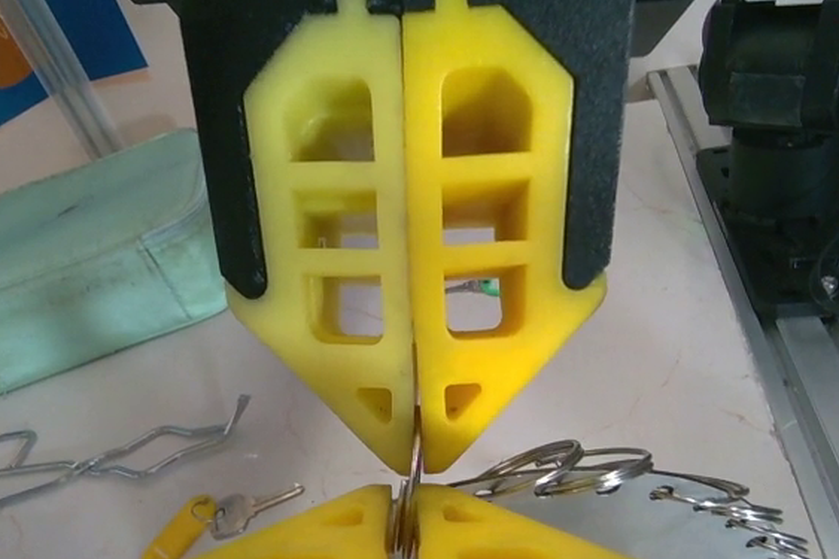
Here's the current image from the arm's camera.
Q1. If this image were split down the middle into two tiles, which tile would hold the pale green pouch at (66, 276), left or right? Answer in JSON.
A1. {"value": "left"}

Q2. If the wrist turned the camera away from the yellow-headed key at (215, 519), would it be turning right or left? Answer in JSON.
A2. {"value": "right"}

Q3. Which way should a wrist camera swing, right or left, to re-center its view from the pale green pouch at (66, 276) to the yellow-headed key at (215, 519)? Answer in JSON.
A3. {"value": "right"}

